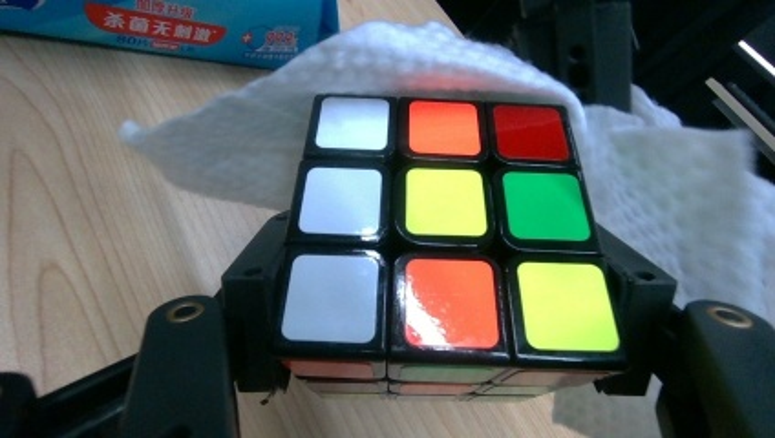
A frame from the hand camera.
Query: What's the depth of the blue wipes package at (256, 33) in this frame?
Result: ~22.5cm
